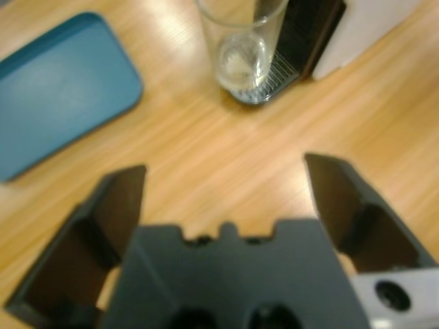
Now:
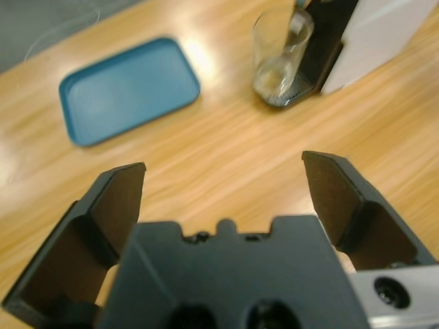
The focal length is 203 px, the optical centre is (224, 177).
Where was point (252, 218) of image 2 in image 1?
hidden
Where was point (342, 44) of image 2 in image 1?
[344, 6]
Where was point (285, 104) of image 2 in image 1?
[265, 99]
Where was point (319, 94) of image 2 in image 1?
[310, 79]
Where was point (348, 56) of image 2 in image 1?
[352, 22]
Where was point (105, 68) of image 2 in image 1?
[16, 68]
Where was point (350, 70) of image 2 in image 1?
[353, 41]
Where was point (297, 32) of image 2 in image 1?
out of view
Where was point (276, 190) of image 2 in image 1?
[259, 224]
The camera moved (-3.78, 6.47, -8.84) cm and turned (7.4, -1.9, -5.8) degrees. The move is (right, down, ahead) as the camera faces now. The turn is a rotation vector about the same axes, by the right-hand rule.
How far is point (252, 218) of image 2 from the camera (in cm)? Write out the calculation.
In image 1: hidden, so can't triangulate
Estimated depth ≈ 29.1 cm
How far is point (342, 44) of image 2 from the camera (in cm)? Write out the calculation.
In image 1: (344, 6)
Lens distortion: too large to triangulate
Estimated depth ≈ 25.5 cm
